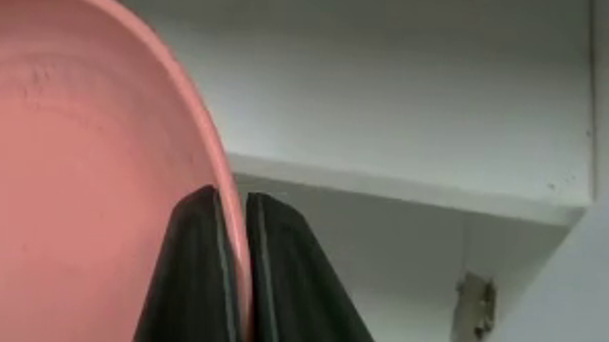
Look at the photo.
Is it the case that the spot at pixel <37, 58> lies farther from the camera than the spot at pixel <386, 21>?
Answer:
no
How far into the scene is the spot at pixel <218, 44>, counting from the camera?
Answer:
387mm
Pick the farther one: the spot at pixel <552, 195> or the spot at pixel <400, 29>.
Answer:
the spot at pixel <400, 29>
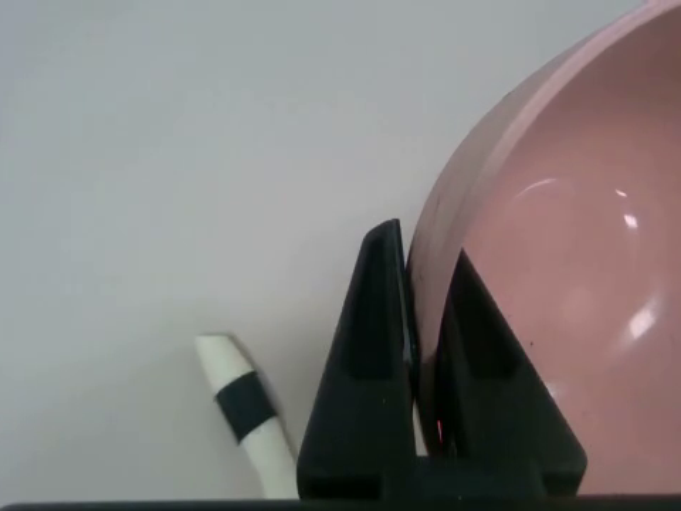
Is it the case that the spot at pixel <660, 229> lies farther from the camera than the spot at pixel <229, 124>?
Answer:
no
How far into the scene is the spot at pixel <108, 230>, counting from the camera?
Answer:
281mm
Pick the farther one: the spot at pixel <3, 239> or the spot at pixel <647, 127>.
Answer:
the spot at pixel <3, 239>
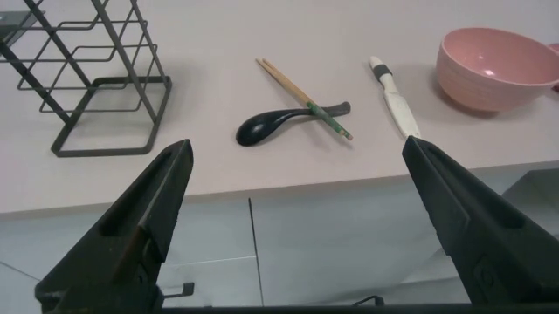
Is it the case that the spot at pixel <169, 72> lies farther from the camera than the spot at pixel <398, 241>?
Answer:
no
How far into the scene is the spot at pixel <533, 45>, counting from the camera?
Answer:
395mm
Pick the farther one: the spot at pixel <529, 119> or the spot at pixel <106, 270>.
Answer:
the spot at pixel <529, 119>
